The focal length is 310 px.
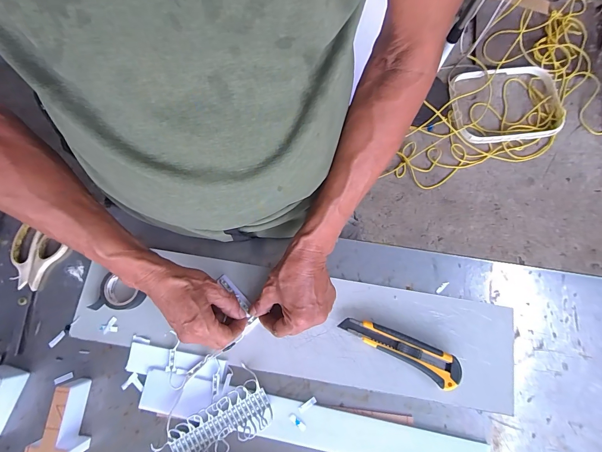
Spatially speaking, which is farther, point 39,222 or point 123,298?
point 123,298

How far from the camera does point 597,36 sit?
1.35 meters

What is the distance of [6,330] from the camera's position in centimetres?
44.2

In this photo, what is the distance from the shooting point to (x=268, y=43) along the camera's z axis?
0.704 ft

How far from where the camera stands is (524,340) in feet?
1.42

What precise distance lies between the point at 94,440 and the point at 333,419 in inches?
12.41

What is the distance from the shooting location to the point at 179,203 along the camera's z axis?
285 millimetres

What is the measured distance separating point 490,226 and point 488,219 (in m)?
0.03

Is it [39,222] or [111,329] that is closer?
[39,222]

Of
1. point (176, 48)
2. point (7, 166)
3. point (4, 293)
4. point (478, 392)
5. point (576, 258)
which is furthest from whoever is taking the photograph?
point (576, 258)

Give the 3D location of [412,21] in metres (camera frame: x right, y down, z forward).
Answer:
(0.089, -0.162, 0.248)

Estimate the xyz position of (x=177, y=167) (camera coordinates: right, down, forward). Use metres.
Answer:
(-0.101, -0.048, 0.255)

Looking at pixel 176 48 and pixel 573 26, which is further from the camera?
pixel 573 26

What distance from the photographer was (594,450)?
1.318 ft

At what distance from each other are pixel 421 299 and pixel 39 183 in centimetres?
47.1

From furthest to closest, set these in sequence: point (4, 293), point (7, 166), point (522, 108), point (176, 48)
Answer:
1. point (522, 108)
2. point (4, 293)
3. point (7, 166)
4. point (176, 48)

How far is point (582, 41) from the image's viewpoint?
4.435ft

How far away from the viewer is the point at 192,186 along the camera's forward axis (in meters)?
0.26

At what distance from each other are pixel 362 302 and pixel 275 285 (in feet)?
0.46

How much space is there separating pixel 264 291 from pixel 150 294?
0.437 feet

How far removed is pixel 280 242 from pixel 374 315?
18.2 cm

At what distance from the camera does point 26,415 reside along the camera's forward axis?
420mm

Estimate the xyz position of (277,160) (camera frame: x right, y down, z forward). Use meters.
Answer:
(-0.020, -0.056, 0.265)
